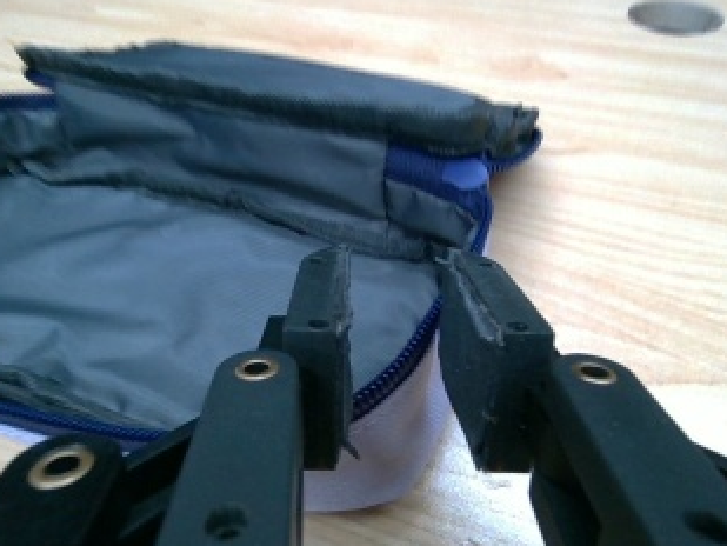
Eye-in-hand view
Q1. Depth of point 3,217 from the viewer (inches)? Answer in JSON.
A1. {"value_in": 7.7}

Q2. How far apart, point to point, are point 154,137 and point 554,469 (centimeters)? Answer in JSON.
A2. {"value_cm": 18.5}

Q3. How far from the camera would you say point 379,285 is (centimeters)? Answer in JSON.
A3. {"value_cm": 16.4}

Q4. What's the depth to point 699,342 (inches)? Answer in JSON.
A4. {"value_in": 6.0}

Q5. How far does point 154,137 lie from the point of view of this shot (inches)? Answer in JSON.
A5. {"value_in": 7.8}

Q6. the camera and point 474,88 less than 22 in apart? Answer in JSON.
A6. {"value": true}

